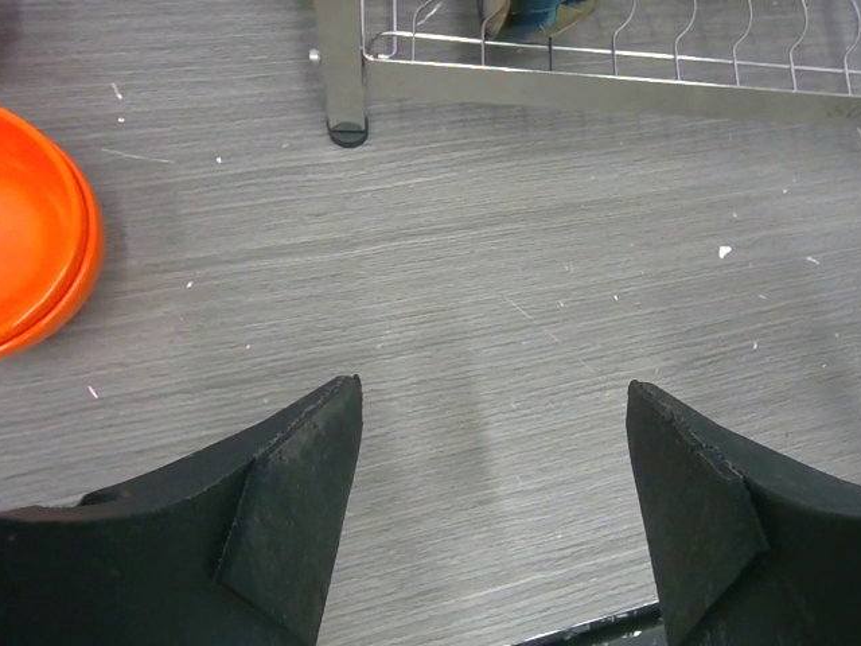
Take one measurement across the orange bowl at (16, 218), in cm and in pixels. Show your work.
Physical size ~ 9.6 cm
Opposite edges: (17, 117), (17, 351)
Apparent size = 351 - 117 = 234 px
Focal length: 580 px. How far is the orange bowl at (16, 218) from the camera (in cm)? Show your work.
Distance = focal length * physical size / apparent size = 580 * 9.6 / 234 = 23.8 cm
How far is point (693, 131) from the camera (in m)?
0.386
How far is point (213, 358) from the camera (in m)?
0.300
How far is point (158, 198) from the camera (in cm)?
31.1
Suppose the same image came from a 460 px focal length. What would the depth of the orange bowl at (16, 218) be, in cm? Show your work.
Distance = focal length * physical size / apparent size = 460 * 9.6 / 234 = 18.9 cm
